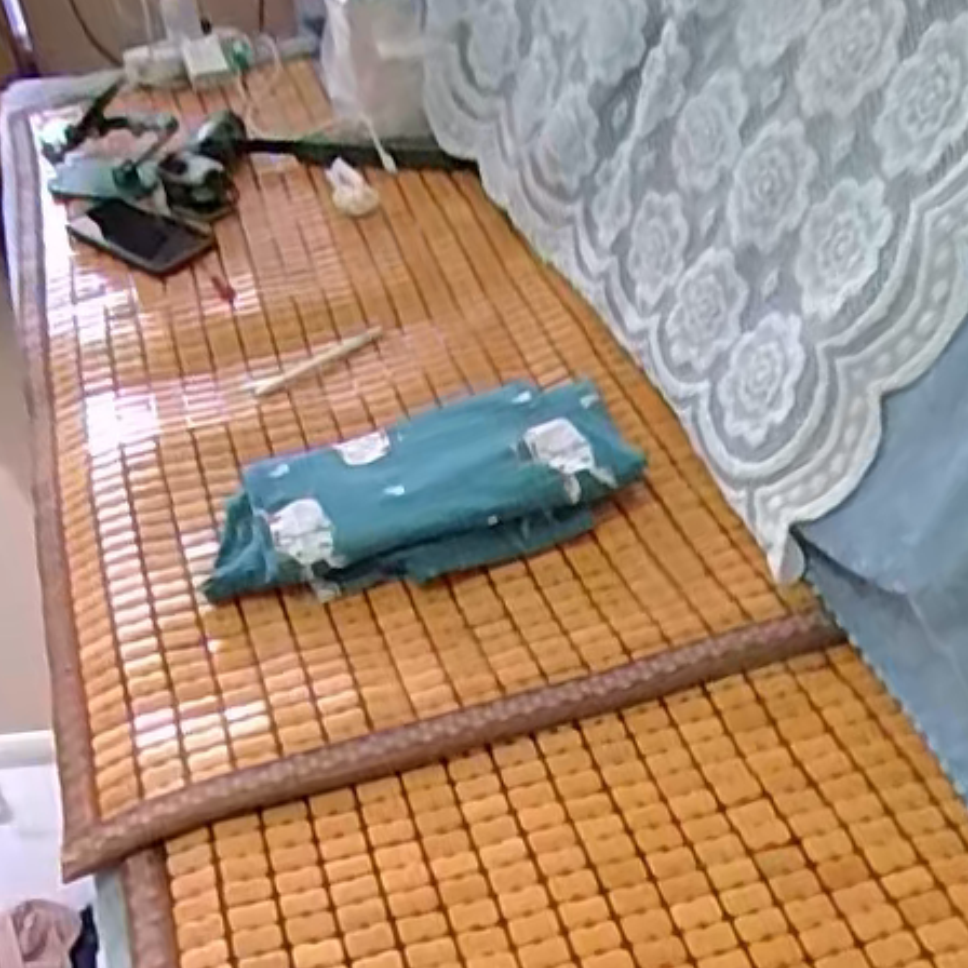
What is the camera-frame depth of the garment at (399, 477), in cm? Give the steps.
Edges: (202, 585), (646, 460)
Physical span across the view ≈ 33.8 cm
Apparent span = sqrt((646 - 202)^2 + (585 - 460)^2) = 461 px
Focal length ≈ 1210 px
Depth = focal length * physical span / apparent span = 1210 * 33.8 / 461 = 88.7 cm
